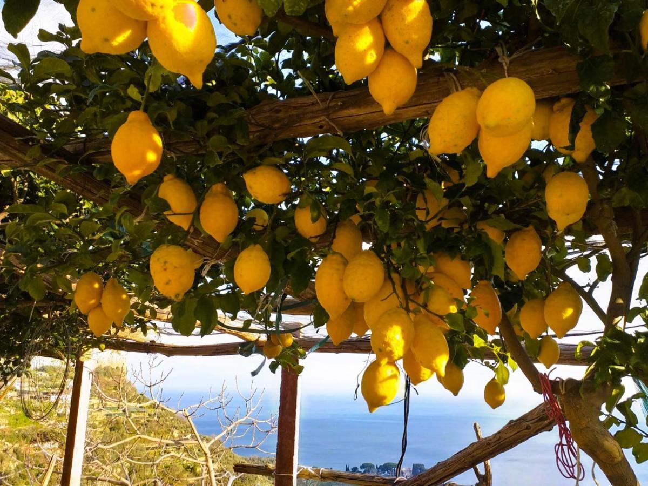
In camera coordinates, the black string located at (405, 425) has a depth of 3.01 meters.
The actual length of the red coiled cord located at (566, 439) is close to 0.34 meters.
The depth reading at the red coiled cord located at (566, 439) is 2.48 meters.
